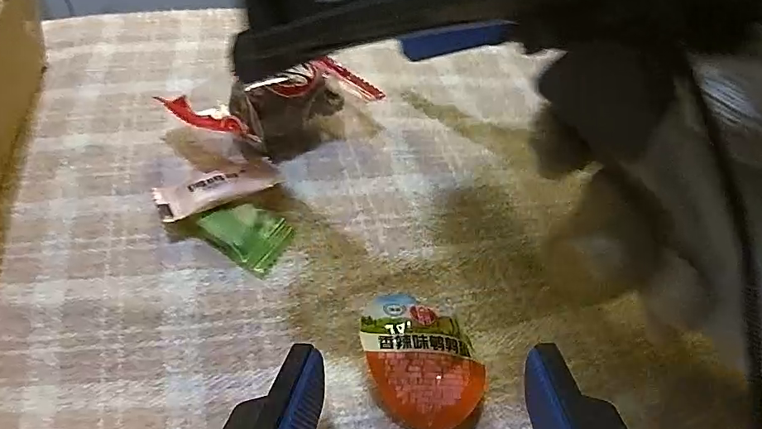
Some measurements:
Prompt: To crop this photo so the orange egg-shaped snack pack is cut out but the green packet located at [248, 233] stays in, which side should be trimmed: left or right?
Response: Right

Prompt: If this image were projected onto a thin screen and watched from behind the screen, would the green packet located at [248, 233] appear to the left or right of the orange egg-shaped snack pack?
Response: Right

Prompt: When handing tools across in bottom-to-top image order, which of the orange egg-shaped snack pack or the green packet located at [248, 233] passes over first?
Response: The orange egg-shaped snack pack

